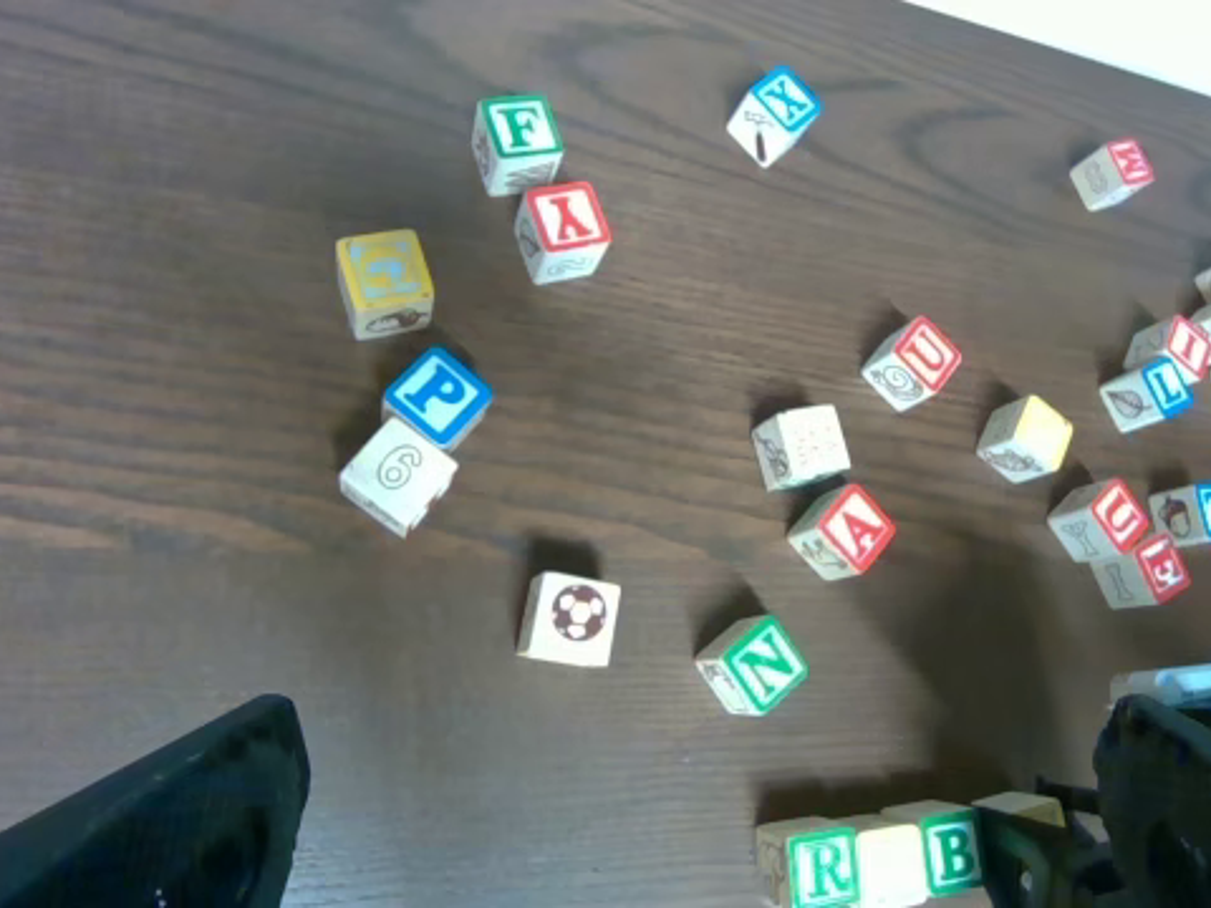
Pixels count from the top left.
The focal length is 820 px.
Seen from the camera, the yellow block at pixel 382,268 lies at a depth of 0.311 meters.
The pale block at pixel 573,604 sits 0.305 meters from the camera.
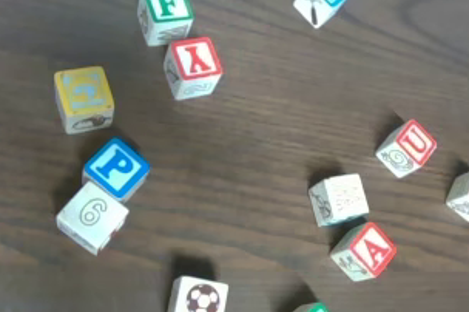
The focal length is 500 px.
Seen from the camera, the yellow block at pixel 82,90 lies at a depth of 0.311 meters.
The pale block at pixel 199,295 sits 0.305 meters from the camera.
